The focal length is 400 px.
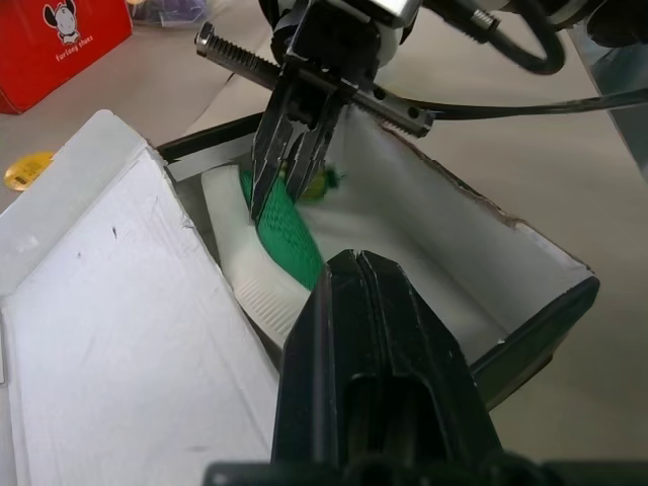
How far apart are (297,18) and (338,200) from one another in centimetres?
8.8

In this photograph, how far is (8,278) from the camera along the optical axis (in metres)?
0.177

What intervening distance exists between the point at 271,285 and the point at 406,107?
0.098m

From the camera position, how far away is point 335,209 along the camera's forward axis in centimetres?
20.9

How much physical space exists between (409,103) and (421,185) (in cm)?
3.6

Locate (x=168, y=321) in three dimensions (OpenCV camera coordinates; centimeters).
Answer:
(-4.8, 2.4, 12.3)

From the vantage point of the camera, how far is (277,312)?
12.3 cm

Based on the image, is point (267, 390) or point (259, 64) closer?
point (267, 390)

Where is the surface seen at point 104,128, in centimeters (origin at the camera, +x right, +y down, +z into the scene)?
(-9.6, -5.1, 17.3)

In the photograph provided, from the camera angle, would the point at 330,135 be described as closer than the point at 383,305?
No

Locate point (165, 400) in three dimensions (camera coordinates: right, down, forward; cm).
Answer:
(-4.6, 4.6, 11.5)

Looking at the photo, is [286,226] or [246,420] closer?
[246,420]

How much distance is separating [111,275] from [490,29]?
0.545 ft

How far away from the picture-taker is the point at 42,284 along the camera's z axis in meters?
0.171

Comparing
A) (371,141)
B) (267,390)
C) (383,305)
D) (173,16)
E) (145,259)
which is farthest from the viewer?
(173,16)

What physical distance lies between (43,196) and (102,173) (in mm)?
29

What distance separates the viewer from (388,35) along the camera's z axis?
15.6cm

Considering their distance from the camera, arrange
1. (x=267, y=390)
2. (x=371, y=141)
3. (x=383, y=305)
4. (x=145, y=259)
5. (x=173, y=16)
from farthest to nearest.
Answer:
1. (x=173, y=16)
2. (x=371, y=141)
3. (x=145, y=259)
4. (x=267, y=390)
5. (x=383, y=305)

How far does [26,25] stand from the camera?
1.078ft

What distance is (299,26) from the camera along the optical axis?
0.520 feet

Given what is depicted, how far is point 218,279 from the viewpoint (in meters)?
0.124

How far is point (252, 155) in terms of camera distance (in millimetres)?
171

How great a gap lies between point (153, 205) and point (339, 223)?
0.090m
